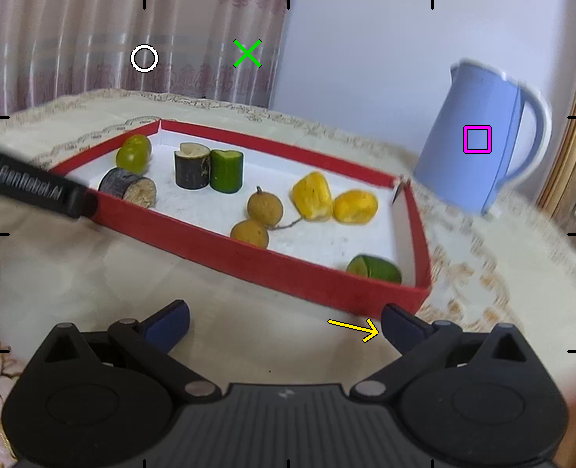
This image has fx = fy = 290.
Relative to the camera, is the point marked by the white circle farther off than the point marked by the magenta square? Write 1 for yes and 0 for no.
1
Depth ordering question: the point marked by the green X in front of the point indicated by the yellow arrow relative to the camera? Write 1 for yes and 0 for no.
0
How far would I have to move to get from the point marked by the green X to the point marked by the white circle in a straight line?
19.1in.
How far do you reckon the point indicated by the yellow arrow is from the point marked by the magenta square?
13.7in.
